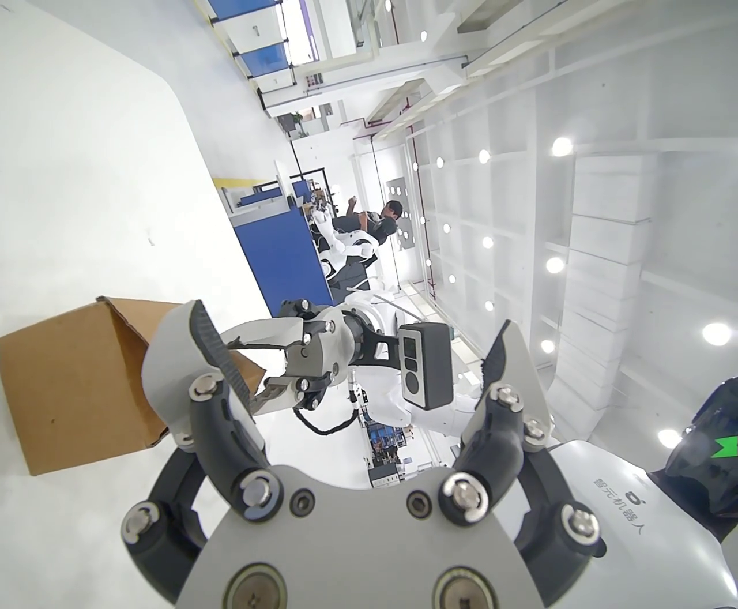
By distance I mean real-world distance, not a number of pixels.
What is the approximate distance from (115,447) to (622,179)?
5464mm

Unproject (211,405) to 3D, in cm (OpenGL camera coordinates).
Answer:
(-3.8, -2.4, -6.9)

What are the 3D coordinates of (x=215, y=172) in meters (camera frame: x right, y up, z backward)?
(-1.308, 1.273, -2.455)

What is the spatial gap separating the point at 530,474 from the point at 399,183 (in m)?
8.268

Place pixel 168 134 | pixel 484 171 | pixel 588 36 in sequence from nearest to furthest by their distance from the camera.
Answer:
pixel 168 134, pixel 588 36, pixel 484 171

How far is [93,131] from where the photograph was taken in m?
0.250

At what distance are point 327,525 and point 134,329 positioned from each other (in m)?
0.135

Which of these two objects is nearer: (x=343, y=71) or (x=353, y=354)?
(x=353, y=354)

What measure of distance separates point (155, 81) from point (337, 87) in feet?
19.967

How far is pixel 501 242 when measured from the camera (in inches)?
223.59

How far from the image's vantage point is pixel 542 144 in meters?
4.377

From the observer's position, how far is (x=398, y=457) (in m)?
6.698

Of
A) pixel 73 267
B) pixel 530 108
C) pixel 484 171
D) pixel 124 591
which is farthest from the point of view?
pixel 484 171

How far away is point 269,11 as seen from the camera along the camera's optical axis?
11.844 feet

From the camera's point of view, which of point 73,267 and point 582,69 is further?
point 582,69

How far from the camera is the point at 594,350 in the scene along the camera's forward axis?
15.424ft

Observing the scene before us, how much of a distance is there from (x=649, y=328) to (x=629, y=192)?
2.102 meters

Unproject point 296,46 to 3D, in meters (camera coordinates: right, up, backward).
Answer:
(-1.123, 4.746, -4.662)

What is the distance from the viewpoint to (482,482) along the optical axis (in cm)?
6.2

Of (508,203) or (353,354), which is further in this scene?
(508,203)

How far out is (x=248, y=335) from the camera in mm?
185

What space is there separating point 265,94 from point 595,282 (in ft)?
22.733

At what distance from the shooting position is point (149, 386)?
79mm
